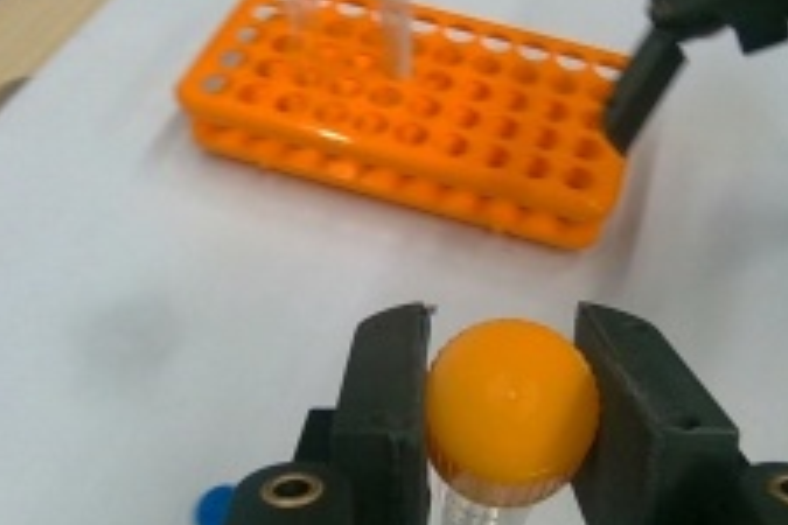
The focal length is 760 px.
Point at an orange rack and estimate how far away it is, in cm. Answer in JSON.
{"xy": [471, 141], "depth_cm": 39.5}
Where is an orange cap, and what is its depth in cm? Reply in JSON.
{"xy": [509, 383], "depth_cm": 8.7}
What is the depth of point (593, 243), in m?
0.40
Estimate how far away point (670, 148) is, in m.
0.47
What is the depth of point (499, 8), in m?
0.53
